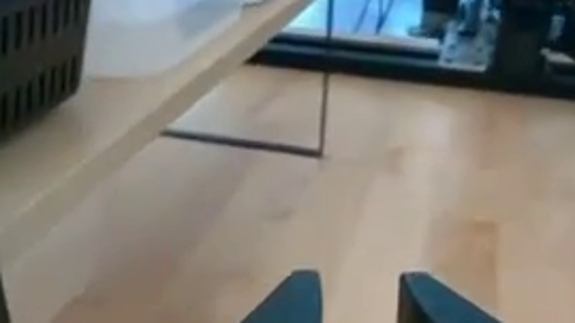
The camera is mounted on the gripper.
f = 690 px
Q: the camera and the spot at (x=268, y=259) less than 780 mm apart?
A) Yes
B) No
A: A
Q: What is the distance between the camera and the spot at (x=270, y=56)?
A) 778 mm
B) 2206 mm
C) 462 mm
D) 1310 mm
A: A
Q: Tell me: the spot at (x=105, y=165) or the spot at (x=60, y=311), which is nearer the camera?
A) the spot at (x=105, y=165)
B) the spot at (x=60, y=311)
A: A
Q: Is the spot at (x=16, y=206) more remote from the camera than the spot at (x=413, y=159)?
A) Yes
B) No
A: B
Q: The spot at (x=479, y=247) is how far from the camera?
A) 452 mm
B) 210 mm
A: A
